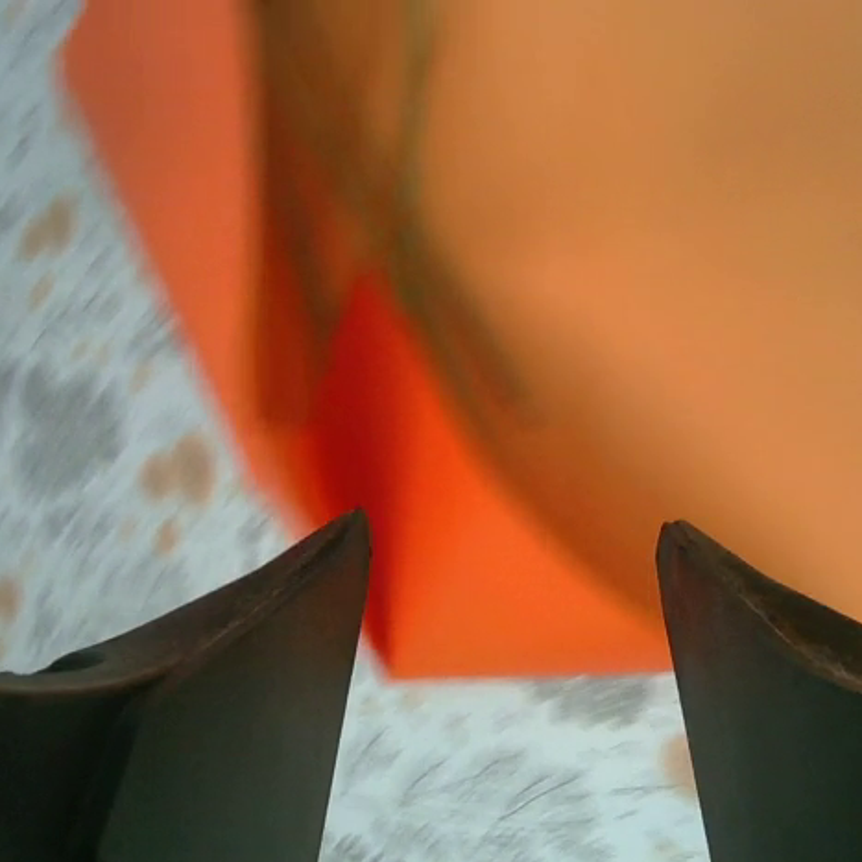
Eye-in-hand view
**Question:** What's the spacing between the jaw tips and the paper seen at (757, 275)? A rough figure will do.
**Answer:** 16 centimeters.

